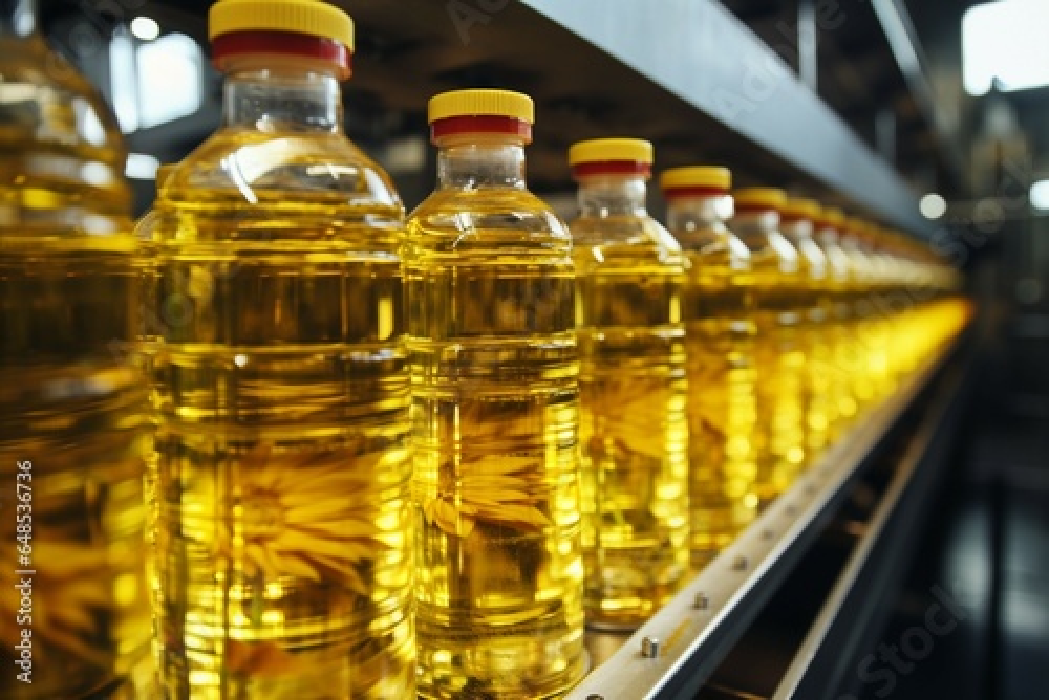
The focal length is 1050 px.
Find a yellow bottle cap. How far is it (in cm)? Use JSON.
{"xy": [481, 105], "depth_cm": 43.1}
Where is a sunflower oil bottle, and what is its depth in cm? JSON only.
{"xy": [628, 386], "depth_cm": 58.6}
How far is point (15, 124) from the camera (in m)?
0.313
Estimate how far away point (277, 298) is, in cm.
37.1
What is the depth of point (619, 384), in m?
0.586
